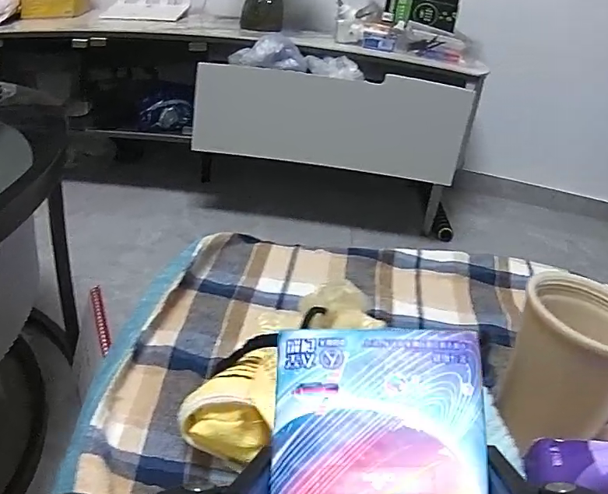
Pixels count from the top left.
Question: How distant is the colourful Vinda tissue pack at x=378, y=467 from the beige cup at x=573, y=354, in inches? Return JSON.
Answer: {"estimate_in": 8.0}

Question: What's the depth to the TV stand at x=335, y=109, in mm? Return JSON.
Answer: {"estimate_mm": 1221}

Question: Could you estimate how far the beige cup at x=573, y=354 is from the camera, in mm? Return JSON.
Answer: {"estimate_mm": 272}

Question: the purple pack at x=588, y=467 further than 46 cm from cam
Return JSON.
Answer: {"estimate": false}

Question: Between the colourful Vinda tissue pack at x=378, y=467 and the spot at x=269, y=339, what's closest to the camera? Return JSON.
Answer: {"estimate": "colourful Vinda tissue pack at x=378, y=467"}

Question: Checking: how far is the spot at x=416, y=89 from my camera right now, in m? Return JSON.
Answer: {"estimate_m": 1.187}

